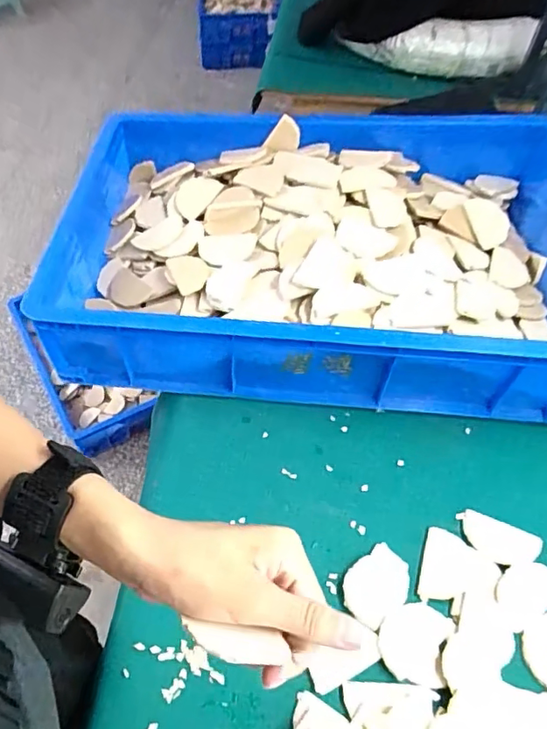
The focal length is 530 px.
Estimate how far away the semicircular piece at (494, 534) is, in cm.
50.7
